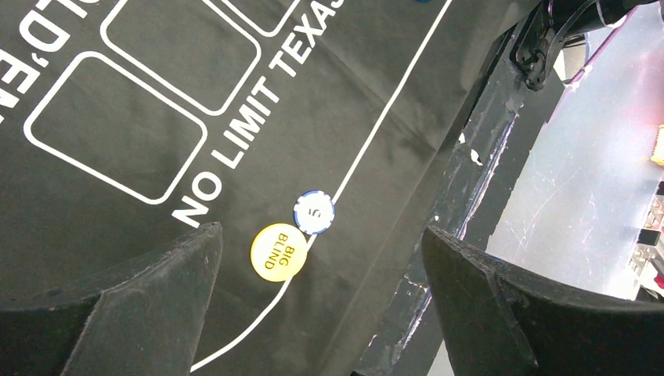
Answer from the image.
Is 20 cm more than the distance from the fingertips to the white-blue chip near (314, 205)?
yep

